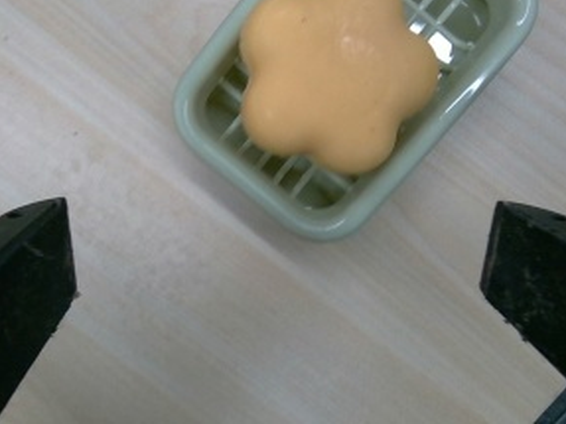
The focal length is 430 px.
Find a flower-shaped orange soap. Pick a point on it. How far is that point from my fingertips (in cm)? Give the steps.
Where the fingertips would meet: pixel (273, 212), depth ~ 11.2 cm
Flower-shaped orange soap: pixel (344, 70), depth ~ 13.5 cm
Ahead = object depth - fingertip depth = 13.5 - 11.2 = 2.3 cm
Right of the fingertips ~ 2.4 cm
Down from the fingertips ~ -4.3 cm
Distance = sqrt(ahead**2 + right**2 + down**2) = sqrt(2.3**2 + 2.4**2 + (-4.3)**2) = 5.4 cm
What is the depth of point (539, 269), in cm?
7.6
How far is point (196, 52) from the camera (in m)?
0.186
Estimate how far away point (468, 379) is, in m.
0.189
